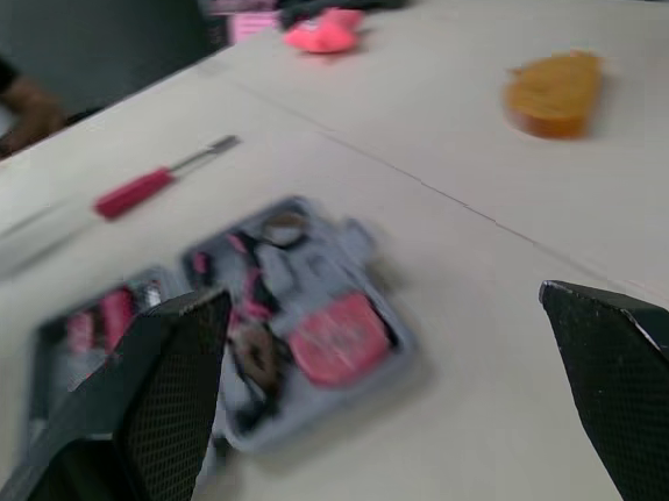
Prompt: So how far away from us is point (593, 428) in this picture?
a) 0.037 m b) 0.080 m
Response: b) 0.080 m

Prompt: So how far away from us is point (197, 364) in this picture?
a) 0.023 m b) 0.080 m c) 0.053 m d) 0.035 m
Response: b) 0.080 m

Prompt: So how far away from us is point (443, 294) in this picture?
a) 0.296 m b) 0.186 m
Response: a) 0.296 m

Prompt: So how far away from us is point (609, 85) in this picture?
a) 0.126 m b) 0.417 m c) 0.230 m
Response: b) 0.417 m

